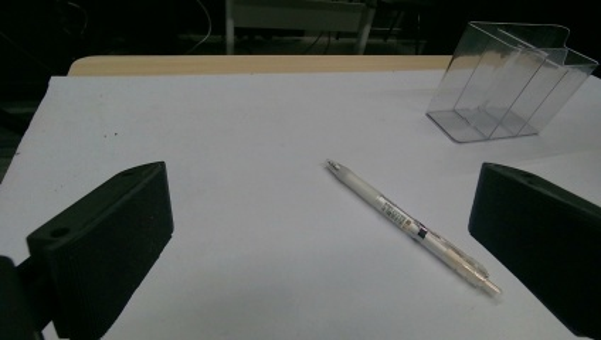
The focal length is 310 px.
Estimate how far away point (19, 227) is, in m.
0.19
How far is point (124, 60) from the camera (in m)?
0.39
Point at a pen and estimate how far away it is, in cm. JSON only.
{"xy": [464, 265], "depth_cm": 20.0}
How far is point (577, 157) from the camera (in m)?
0.33
